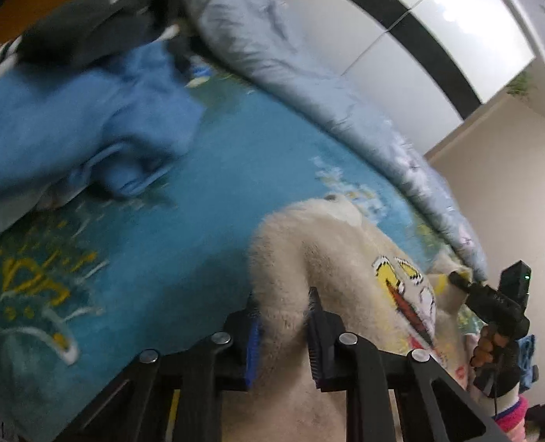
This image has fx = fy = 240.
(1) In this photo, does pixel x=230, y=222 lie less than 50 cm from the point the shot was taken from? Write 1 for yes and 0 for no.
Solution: 1
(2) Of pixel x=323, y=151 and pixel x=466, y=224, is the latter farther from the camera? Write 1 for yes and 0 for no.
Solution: 1
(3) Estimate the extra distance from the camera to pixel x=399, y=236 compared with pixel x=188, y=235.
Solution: 28.4 cm
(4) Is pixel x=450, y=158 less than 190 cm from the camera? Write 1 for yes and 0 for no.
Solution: 0
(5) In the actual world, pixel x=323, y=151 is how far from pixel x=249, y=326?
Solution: 48.4 cm
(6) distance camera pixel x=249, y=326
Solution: 8.6 cm
